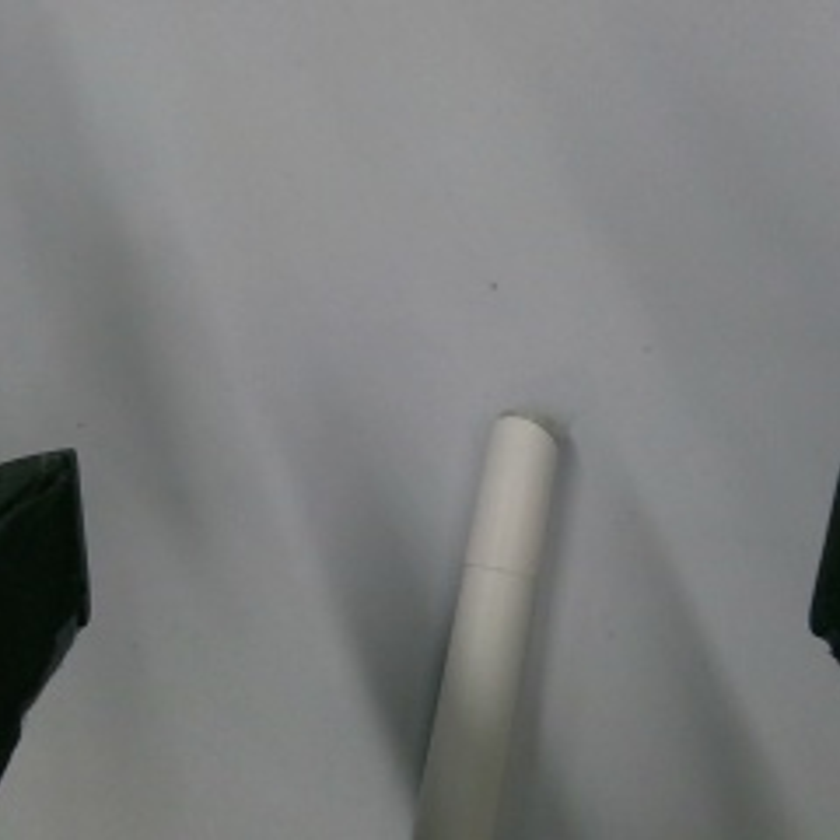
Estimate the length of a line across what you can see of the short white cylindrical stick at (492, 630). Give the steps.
True size ≈ 1.3 cm
Opposite edges: (453, 623), (529, 637)
Size in pixels = sqrt((529 - 453)^2 + (637 - 623)^2) = 77 px
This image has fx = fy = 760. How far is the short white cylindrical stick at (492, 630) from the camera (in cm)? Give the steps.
Depth = focal length * true size / size in pixels = 760 * 1.3 / 77 = 12.8 cm
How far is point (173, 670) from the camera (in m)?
0.142
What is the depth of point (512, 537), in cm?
13.5
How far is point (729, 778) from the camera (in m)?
0.122
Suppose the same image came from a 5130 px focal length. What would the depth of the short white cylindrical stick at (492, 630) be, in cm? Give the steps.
Depth = focal length * true size / size in pixels = 5130 * 1.3 / 77 = 86.6 cm
